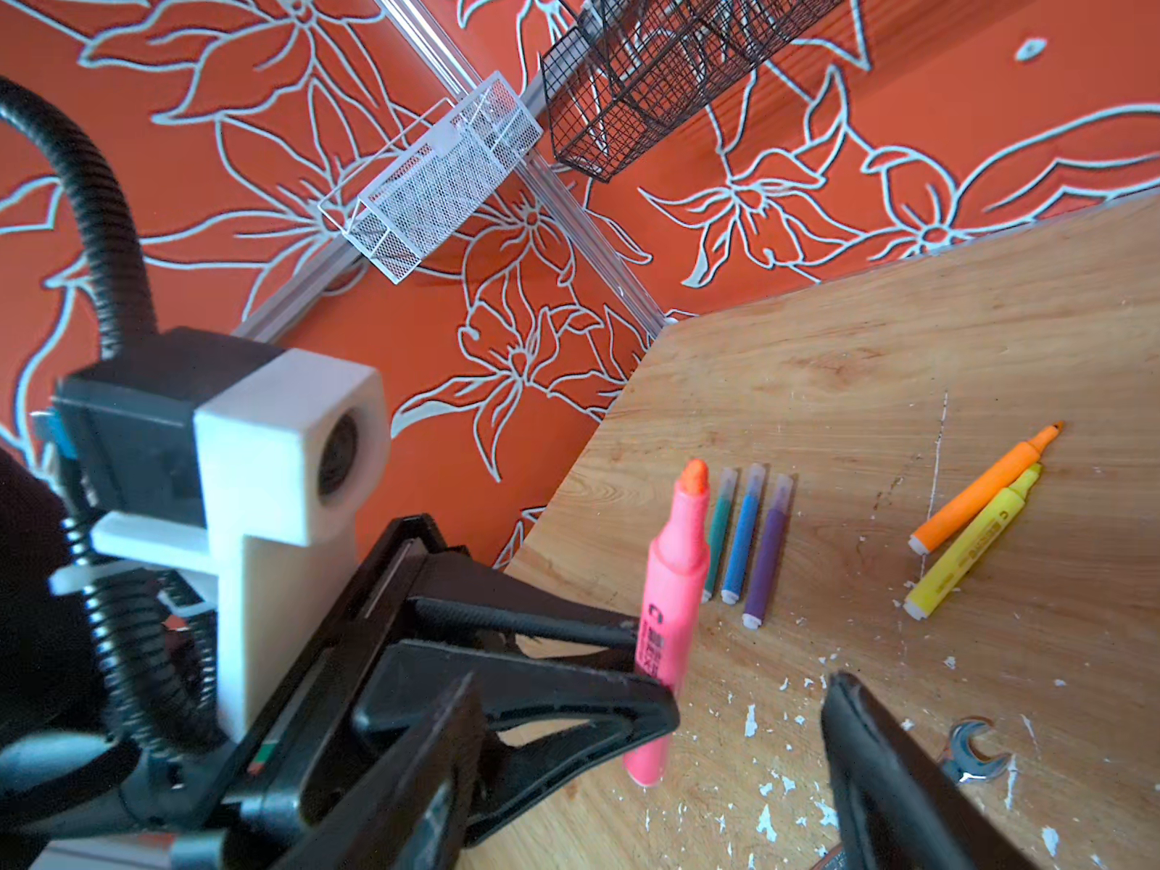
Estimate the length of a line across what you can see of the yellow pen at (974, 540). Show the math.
Real size ≈ 12.4 cm
Opposite edges: (910, 614), (1040, 465)
Size in pixels = √((1040 − 910)² + (614 − 465)²) = 198 px
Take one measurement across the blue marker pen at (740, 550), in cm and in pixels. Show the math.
Real size ≈ 13.5 cm
Opposite edges: (729, 604), (758, 464)
Size in pixels = √((758 − 729)² + (604 − 464)²) = 143 px
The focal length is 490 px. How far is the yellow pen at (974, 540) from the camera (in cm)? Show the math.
Distance = focal length × real size ÷ size in pixels = 490 × 12.4 ÷ 198 = 30.7 cm
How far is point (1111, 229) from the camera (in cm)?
40.0
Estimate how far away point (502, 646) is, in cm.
15.0
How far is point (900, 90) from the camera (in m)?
0.469
